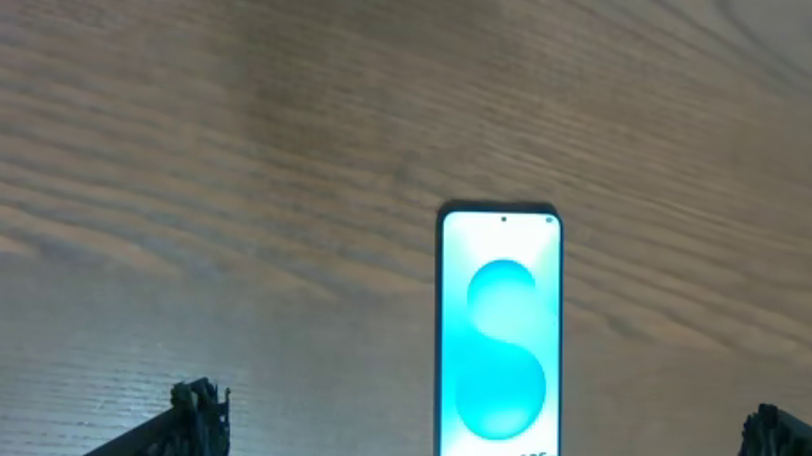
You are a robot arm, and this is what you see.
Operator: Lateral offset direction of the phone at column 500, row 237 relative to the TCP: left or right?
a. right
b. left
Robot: a
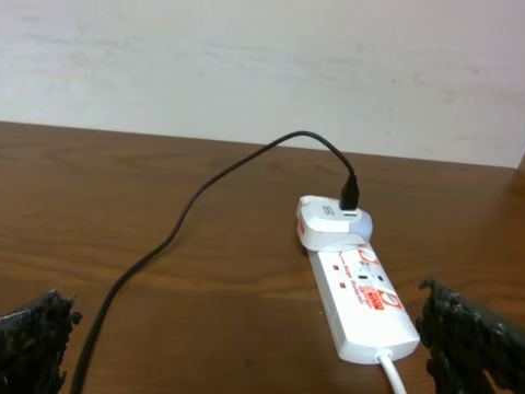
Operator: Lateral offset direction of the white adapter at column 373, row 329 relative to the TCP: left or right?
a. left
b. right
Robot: b
